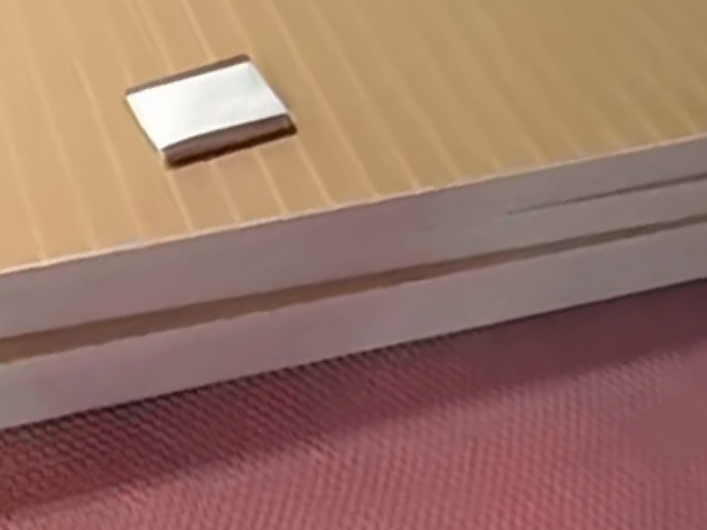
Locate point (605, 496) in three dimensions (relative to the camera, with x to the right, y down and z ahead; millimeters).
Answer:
(115, 107, 556)

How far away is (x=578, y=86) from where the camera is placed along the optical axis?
21.86 inches

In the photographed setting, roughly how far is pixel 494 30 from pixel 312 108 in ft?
0.372

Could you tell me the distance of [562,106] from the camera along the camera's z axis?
0.544 meters

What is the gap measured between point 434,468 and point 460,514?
2.4 cm

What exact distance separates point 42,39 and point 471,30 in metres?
0.203

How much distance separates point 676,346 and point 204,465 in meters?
0.251

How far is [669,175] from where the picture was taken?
54.6cm

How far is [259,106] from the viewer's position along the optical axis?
19.52 inches

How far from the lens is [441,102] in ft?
1.755

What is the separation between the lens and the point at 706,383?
1.979 ft

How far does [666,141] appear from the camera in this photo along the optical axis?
53.3 centimetres

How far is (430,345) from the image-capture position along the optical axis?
1.934 ft

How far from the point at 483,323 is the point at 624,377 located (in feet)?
0.250

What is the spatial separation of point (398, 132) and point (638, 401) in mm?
191

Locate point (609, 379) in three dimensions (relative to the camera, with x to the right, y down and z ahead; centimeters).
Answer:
(12.6, 5.7, 60.1)

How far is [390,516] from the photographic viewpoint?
0.532m

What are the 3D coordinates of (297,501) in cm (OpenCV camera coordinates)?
(-2.6, 10.7, 52.7)
